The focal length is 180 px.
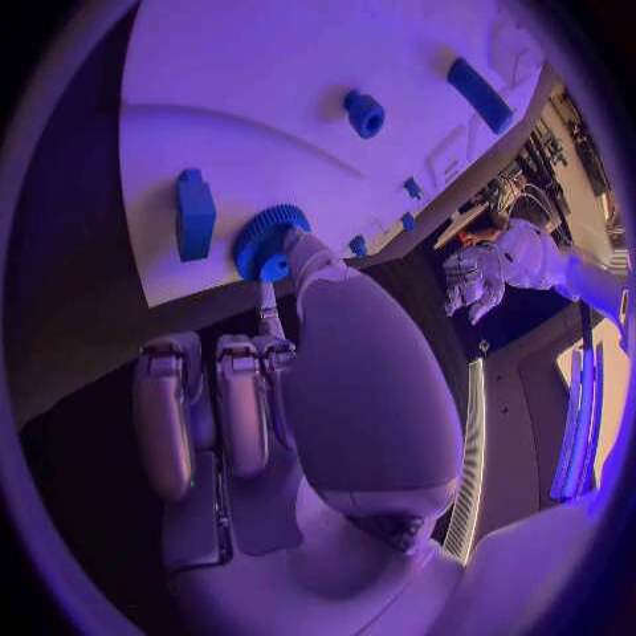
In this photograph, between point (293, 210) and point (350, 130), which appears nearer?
point (350, 130)

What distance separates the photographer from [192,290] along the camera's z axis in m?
0.122

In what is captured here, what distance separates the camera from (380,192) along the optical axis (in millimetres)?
159

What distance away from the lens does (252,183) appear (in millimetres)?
81

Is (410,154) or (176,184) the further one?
(410,154)

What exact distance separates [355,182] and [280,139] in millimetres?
79

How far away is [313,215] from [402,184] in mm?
114

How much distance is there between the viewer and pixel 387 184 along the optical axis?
0.151 m

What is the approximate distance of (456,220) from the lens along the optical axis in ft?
3.832

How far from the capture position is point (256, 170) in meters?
0.075

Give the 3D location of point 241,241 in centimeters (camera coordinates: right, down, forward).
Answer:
(-4.7, -4.0, 10.7)

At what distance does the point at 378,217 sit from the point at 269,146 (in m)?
0.183

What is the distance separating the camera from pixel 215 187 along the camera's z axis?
2.73 inches

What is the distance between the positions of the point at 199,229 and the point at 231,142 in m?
0.033

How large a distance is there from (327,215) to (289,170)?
0.222 ft

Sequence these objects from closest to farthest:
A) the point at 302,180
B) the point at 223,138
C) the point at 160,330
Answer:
the point at 223,138 < the point at 302,180 < the point at 160,330

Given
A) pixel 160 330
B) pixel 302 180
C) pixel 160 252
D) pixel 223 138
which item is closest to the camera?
pixel 223 138

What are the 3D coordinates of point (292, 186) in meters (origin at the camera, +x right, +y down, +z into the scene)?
(-0.013, -0.064, 0.098)

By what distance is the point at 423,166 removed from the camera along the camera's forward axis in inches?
5.80

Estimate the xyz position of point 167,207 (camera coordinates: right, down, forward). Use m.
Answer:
(-0.067, -0.040, 0.059)

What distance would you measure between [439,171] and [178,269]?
27.4 centimetres

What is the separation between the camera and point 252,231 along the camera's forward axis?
10.3 cm

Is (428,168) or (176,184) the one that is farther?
(428,168)
